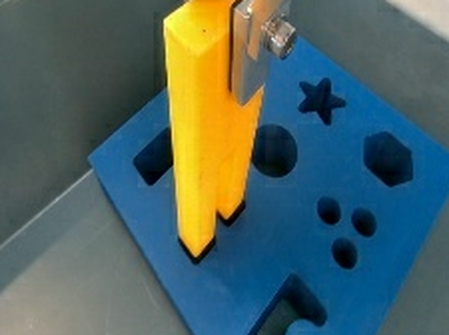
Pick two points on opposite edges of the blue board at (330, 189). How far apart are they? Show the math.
Actual span ≈ 24.0 cm
Edge pixels: (165, 290), (423, 133)
Apparent span = √((423 − 165)² + (290 − 133)²) = 302 px
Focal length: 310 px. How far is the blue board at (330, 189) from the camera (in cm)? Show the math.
Depth = focal length × actual span ÷ apparent span = 310 × 24.0 ÷ 302 = 24.6 cm
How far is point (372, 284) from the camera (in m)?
0.216
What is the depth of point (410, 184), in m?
0.251
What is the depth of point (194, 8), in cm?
12.5
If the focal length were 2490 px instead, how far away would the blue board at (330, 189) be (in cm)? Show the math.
Depth = focal length × actual span ÷ apparent span = 2490 × 24.0 ÷ 302 = 197.9 cm
